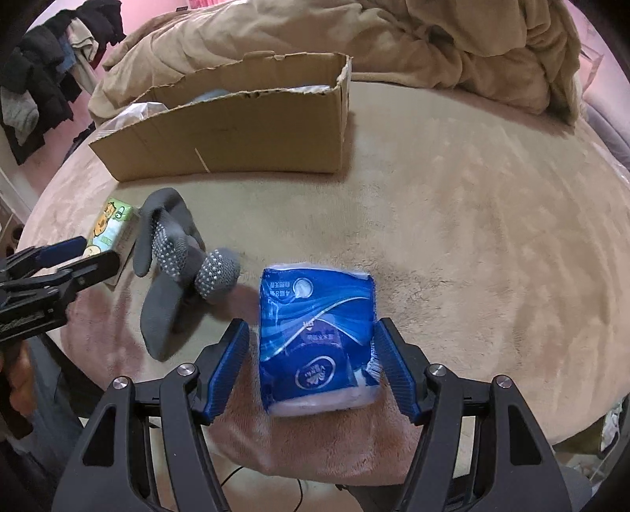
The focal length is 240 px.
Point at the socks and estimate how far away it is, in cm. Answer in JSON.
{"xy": [177, 268], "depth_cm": 10.3}
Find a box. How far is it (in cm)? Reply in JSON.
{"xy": [236, 130], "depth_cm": 14.3}
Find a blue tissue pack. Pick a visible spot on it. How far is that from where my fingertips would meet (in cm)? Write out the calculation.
Where the fingertips would meet: pixel (313, 325), depth: about 12.9 cm
Blue tissue pack: pixel (317, 347), depth: about 10.1 cm
Ahead = object depth - fingertip depth = 10.1 - 12.9 = -2.8 cm
Right of the fingertips: about 0.1 cm
Down from the fingertips: about 0.2 cm
Total distance = sqrt(ahead^2 + right^2 + down^2) = sqrt((-2.8)^2 + 0.1^2 + 0.2^2) = 2.8 cm
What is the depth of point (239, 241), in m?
0.15
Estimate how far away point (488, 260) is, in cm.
12.7
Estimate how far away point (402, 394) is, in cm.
7.3
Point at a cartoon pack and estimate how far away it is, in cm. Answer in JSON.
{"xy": [112, 228], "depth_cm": 13.9}
